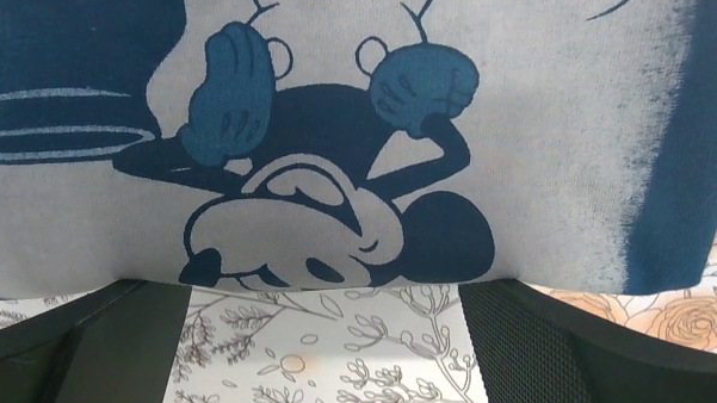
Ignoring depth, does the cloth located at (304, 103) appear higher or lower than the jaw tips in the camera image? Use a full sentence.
In the camera image, the cloth located at (304, 103) appears higher than the jaw tips.
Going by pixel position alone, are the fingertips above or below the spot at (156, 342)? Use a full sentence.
The fingertips appear above the spot at (156, 342) in the image.
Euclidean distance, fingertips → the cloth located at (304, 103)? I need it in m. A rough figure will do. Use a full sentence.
Right now, the cloth located at (304, 103) is 0.06 m from the gripper tips.
